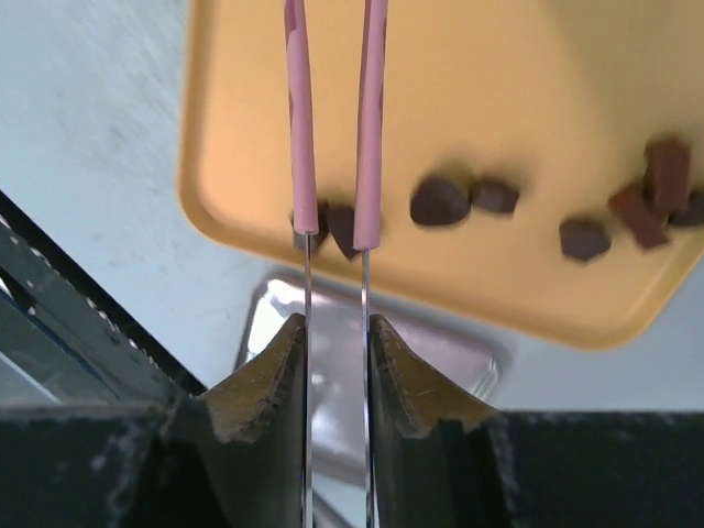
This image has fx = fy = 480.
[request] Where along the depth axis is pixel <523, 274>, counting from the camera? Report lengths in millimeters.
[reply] Its depth is about 304 mm.
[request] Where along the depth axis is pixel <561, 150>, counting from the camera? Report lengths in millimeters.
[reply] Its depth is about 264 mm.
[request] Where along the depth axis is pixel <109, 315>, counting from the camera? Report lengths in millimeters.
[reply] Its depth is about 371 mm.
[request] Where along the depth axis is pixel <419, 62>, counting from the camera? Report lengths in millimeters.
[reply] Its depth is about 250 mm.
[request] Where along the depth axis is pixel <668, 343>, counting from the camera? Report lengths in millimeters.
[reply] Its depth is about 319 mm.
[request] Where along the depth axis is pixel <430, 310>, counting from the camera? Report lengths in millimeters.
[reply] Its depth is about 330 mm.
